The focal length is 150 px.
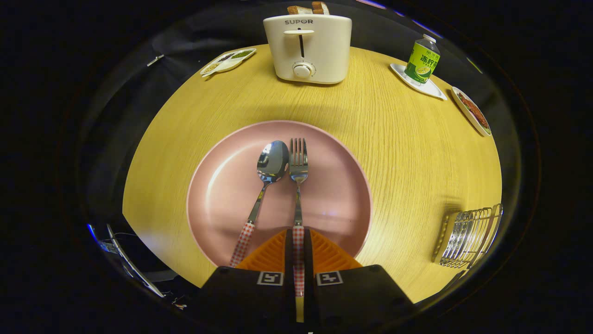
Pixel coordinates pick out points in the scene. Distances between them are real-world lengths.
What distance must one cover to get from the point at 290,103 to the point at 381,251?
0.267 m

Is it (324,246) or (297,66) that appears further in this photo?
(297,66)

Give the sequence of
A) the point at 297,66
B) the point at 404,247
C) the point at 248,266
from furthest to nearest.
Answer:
the point at 297,66 > the point at 404,247 > the point at 248,266

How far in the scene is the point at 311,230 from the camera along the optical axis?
136mm

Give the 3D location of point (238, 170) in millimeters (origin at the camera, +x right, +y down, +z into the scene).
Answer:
(-75, -4, 172)

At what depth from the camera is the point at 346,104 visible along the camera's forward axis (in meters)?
0.203

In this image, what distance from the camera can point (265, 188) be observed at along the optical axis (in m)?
0.164

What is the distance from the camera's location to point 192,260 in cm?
14.9

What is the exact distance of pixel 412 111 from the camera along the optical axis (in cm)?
19.2

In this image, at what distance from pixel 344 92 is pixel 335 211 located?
213 millimetres

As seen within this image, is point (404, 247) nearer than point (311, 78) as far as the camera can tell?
Yes

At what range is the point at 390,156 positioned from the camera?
173mm

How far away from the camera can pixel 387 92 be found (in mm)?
209

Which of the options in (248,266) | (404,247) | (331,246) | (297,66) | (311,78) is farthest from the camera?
(311,78)

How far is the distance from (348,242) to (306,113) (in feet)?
0.639

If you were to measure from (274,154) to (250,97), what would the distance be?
15.0cm

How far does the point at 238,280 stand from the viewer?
0.174 feet

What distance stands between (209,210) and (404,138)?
28.4cm

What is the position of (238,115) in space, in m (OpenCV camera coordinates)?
(-0.101, -0.106, 0.214)

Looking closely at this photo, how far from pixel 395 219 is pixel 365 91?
9.24 inches

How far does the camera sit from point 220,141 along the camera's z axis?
157 mm

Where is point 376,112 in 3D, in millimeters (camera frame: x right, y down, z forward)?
(117, -108, 195)
